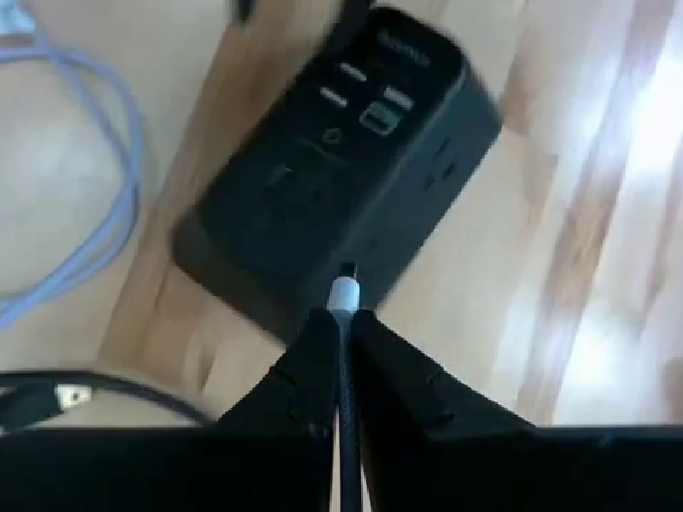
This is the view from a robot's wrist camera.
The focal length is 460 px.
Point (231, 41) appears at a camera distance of 200 mm.
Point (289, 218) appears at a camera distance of 154 mm.
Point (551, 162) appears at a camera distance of 261 mm.
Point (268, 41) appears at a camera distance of 206 mm.
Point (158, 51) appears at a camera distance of 190 mm.
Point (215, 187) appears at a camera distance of 157 mm.
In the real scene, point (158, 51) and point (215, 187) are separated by 79 mm, point to point.
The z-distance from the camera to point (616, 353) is 279 mm.
